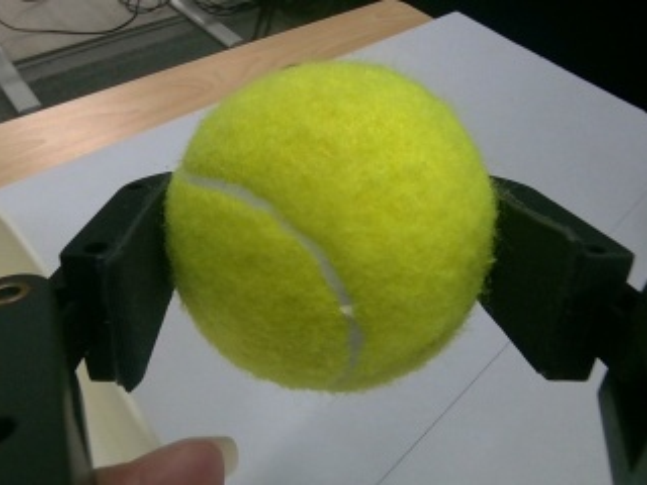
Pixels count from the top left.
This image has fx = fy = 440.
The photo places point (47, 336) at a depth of 6.1 cm.
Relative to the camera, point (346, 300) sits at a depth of 7.8 cm.
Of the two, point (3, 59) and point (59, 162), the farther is point (3, 59).
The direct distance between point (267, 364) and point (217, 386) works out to 16.0 cm.
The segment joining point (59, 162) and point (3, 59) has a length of 151.7 cm.
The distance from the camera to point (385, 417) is 23.8 cm.
